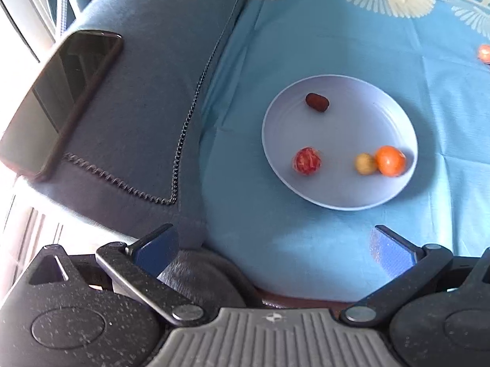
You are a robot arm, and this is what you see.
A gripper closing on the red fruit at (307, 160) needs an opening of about 1.2 inches.
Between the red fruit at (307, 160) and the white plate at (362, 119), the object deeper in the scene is the white plate.
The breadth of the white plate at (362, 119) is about 7.9 inches.
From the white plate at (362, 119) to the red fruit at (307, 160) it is 4.4 inches.
